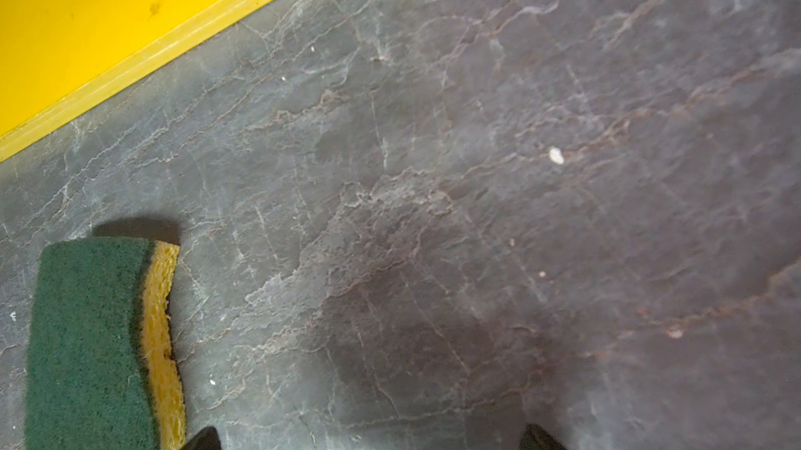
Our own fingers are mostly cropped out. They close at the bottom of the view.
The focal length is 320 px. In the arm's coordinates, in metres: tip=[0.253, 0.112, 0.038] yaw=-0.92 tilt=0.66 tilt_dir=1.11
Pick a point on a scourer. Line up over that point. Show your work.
Scourer: at (105, 416)
Where the gripper would land: (385, 415)
Gap right in the image ~ -0.112 m
Gap up in the image ~ -0.003 m
Image right, in the arm's axes = (cos(yaw), sin(yaw)) = (cos(-0.92), sin(-0.92)) = (0.606, -0.796)
Image up, in the arm's axes = (-sin(yaw), cos(yaw)) = (0.796, 0.606)
Move = gap right * image right + gap up * image up = -0.112 * (0.606, -0.796) + (-0.003) * (0.796, 0.606) = (-0.070, 0.087) m
Goal = tip + move = (0.253, 0.112) + (-0.070, 0.087) = (0.183, 0.199) m
Length of the move = sqrt((-0.070)**2 + 0.087**2) = 0.112 m
Lined up already (within 0.02 m)? 0.112 >= 0.02, so no
